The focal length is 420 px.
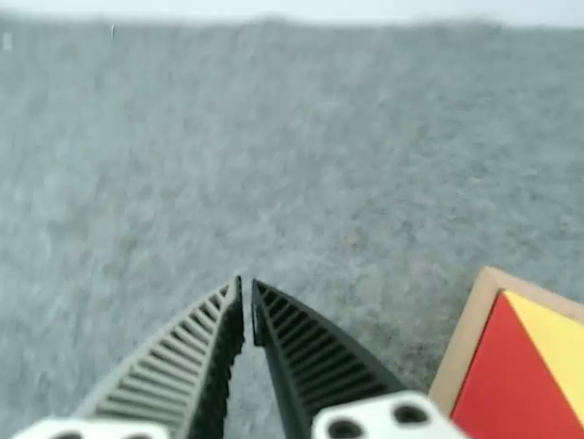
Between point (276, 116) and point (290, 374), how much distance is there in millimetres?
245

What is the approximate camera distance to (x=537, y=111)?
301mm

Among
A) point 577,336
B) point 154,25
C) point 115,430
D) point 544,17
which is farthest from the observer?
point 154,25

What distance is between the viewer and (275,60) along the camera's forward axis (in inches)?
13.95

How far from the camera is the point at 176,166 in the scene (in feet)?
0.92

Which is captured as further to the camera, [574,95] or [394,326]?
[574,95]

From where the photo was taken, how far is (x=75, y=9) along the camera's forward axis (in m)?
0.42

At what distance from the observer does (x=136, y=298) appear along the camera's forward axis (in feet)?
0.72

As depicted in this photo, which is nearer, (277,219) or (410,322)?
(410,322)

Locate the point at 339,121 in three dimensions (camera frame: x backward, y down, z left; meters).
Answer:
(-0.302, -0.069, -0.033)

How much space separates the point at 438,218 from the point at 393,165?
0.155 feet

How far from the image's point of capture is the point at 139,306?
0.22 m

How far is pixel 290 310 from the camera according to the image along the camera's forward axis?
4.44 inches

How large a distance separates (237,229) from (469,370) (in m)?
0.14

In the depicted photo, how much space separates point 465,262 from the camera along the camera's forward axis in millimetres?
228

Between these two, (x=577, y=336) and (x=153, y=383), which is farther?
(x=577, y=336)

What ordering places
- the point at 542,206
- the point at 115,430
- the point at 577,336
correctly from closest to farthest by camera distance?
the point at 115,430 < the point at 577,336 < the point at 542,206

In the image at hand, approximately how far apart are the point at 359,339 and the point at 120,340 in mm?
116

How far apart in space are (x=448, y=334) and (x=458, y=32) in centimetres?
28.3

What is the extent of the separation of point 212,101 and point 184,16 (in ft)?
0.45

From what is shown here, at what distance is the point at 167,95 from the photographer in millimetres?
330

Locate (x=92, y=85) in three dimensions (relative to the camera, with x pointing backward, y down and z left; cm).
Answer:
(-34.2, -10.8, 16.0)

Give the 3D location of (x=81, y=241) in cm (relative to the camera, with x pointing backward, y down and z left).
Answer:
(-24.5, 1.3, 12.1)
